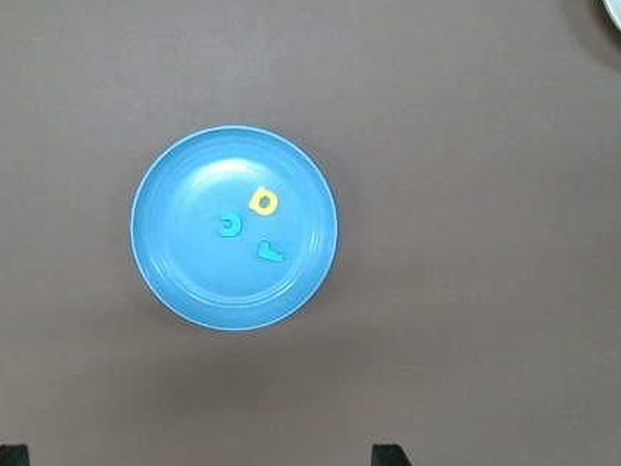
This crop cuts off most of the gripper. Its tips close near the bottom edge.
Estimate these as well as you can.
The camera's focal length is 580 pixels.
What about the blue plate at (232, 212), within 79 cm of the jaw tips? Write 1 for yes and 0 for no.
1
